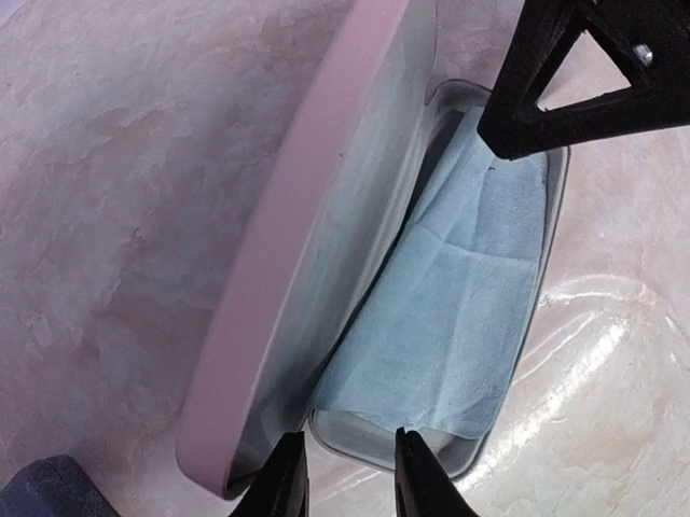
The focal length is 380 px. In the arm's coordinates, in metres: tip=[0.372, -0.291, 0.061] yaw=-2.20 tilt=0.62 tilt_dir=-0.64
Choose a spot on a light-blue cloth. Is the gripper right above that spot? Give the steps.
Light-blue cloth: at (425, 358)
Spot straight below the gripper: (349, 410)
Error right in the picture ≈ 0.031 m
Error up in the picture ≈ 0.019 m
Picture right, in the arm's axes = (cos(yaw), sin(yaw)) = (cos(-2.20), sin(-2.20)) = (-0.589, -0.808)
Picture up, in the arm's axes = (-sin(yaw), cos(yaw)) = (0.808, -0.589)
Move = error right * picture right + error up * picture up = 0.031 * (-0.589, -0.808) + 0.019 * (0.808, -0.589) = (-0.003, -0.036) m
Goal = tip + move = (0.372, -0.291) + (-0.003, -0.036) = (0.369, -0.327) m
Distance to move = sqrt((-0.003)^2 + (-0.036)^2) = 0.036 m
Lined up (within 0.02 m)? 0.036 >= 0.02, so no
